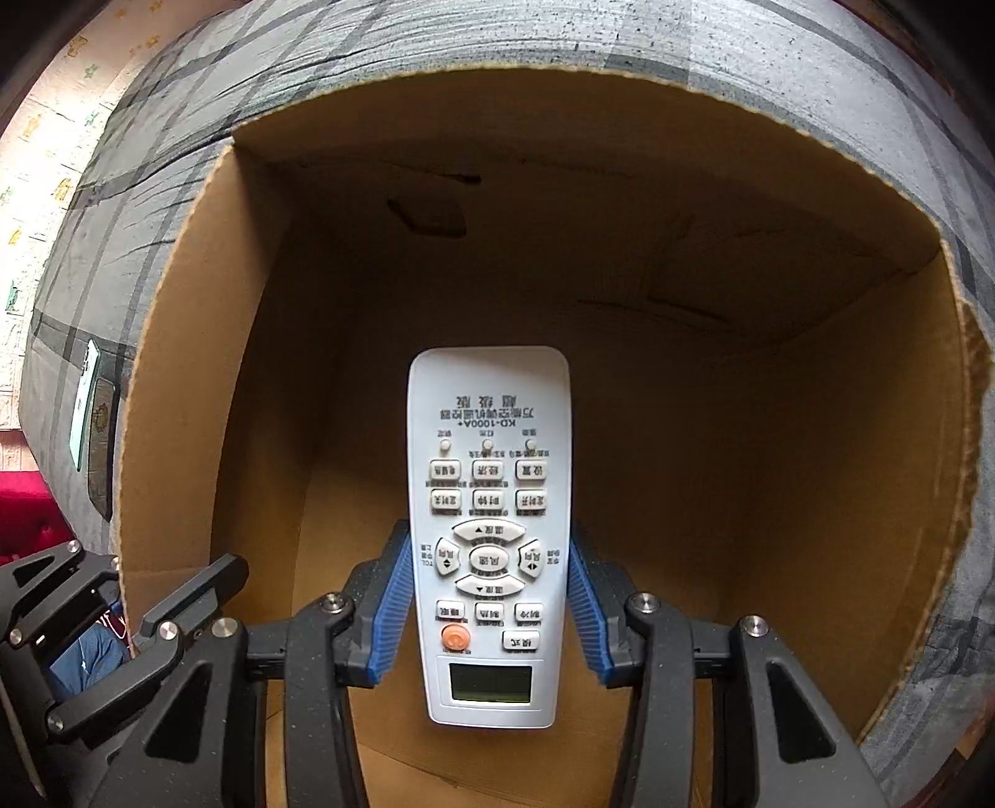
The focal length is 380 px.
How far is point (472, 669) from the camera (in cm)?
10.7
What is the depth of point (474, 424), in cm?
10.5
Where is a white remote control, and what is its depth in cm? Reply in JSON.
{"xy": [489, 413], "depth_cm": 10.4}
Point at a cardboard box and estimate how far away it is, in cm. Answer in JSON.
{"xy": [775, 352], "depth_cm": 13.5}
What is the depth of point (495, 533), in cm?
10.3
